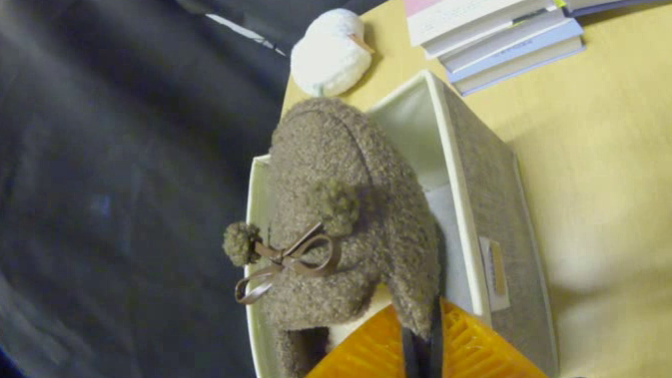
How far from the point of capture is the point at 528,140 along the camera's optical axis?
28.0 cm

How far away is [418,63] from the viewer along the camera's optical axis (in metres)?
0.42

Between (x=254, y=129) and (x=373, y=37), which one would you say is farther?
(x=254, y=129)

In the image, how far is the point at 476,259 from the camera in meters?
0.12

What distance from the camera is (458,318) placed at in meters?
0.11

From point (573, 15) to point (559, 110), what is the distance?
0.424 feet

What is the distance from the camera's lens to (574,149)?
0.24 metres

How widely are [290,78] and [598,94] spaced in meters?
0.62

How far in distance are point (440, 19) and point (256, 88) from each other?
0.57 meters

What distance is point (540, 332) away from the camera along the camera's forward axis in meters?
0.18

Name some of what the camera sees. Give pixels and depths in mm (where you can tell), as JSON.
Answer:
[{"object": "brown woolly shoe", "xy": [348, 208]}, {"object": "white plush toy", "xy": [331, 54], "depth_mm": 439}, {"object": "open grey storage box", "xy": [503, 228]}]

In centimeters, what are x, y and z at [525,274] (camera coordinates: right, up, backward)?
(12.3, -6.9, -18.6)

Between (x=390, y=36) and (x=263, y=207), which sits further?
(x=390, y=36)

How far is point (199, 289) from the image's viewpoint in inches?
22.77

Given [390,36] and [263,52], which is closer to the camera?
[390,36]

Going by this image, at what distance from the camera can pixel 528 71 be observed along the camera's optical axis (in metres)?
0.29

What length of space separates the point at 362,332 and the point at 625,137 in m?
0.29

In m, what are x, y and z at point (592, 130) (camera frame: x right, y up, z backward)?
(0.234, 0.065, -0.232)
